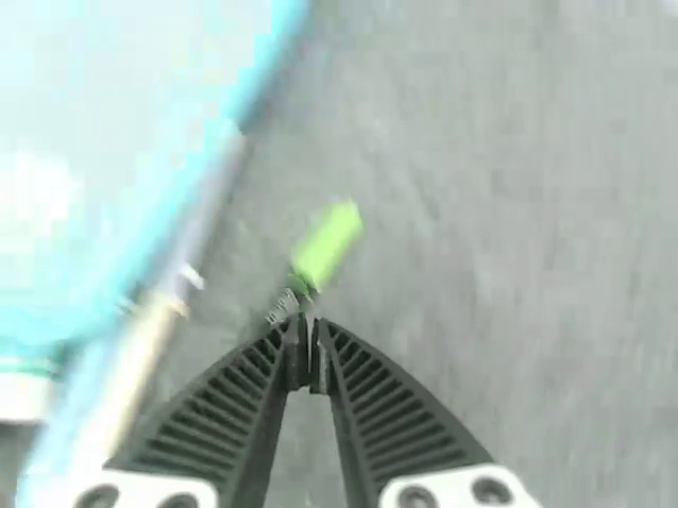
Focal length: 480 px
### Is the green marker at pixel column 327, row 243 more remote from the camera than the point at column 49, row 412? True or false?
True.

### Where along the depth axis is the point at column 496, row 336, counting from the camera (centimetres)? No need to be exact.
22 centimetres or so.

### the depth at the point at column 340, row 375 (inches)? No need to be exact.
Estimated at 4 inches.

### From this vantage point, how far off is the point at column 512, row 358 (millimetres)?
The camera is 224 millimetres from the point at column 512, row 358.

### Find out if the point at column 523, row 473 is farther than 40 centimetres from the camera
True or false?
False.

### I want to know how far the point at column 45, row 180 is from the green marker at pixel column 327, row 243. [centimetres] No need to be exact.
Roughly 11 centimetres in a straight line.

